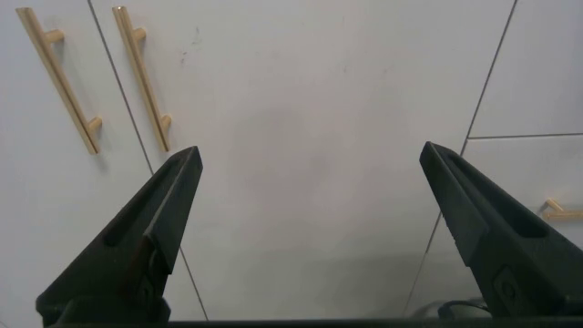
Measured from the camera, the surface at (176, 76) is 30 cm away.
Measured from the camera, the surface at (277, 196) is 40 cm away.
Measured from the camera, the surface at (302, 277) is 52 cm away.
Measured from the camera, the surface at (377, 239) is 47 cm away.
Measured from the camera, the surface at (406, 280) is 54 cm away.
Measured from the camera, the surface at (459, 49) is 30 cm away.
